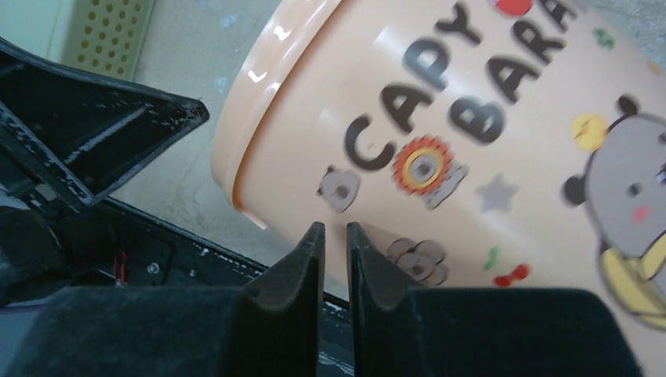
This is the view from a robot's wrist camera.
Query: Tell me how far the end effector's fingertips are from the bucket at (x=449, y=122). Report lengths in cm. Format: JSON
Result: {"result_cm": 6.6}
